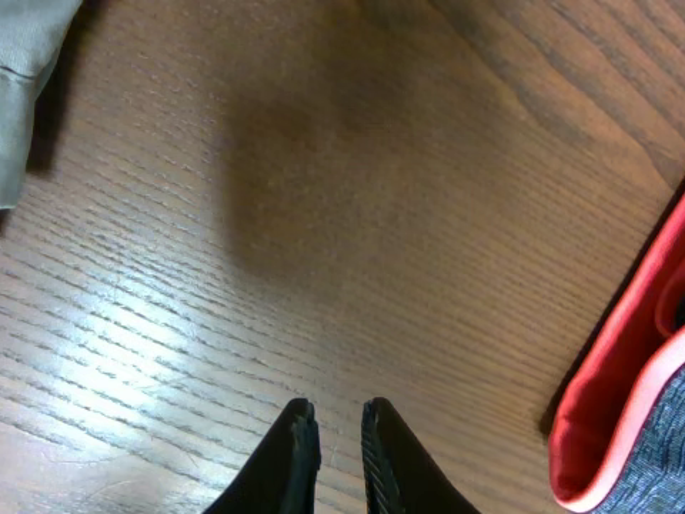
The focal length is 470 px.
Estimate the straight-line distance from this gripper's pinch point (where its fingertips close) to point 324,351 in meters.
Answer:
0.08

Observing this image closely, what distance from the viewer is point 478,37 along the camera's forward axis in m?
0.17

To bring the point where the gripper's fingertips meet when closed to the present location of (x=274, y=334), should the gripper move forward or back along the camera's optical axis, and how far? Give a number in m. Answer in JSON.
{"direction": "forward", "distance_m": 0.076}

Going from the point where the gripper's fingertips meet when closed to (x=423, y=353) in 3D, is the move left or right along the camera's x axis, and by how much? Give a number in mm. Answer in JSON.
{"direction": "right", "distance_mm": 34}

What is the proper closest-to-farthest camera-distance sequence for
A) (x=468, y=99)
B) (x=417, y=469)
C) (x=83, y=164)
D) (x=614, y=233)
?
(x=417, y=469) < (x=83, y=164) < (x=468, y=99) < (x=614, y=233)

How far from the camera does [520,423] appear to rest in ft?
0.67

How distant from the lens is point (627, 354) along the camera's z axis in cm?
19.7

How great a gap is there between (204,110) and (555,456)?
0.20 meters

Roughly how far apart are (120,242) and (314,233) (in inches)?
2.58

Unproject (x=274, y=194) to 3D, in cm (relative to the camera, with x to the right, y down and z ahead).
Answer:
(-2.4, -2.2, 16.2)

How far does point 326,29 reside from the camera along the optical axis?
0.16m

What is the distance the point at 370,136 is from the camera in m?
0.17

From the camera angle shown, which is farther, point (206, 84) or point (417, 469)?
point (206, 84)

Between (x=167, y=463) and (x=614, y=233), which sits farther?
(x=614, y=233)

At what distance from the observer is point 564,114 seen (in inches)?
7.09

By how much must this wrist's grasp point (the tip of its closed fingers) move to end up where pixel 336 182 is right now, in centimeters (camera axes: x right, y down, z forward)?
(-0.1, -6.1, 7.1)

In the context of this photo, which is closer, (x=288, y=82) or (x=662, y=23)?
(x=288, y=82)

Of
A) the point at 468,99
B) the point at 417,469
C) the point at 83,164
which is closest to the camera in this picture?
the point at 417,469

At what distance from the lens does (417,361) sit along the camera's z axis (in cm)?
18.6

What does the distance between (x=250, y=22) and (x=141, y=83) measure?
0.132 ft

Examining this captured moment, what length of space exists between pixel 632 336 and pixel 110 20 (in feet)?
0.76

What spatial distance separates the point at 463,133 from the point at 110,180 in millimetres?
124

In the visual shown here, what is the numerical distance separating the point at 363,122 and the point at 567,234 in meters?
0.10

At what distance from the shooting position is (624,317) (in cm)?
19.8

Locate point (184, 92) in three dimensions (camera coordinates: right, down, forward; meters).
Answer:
(-0.051, -0.054, 0.150)

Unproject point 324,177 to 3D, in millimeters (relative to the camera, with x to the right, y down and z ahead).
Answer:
(-6, -28, 165)

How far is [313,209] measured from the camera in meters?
0.17
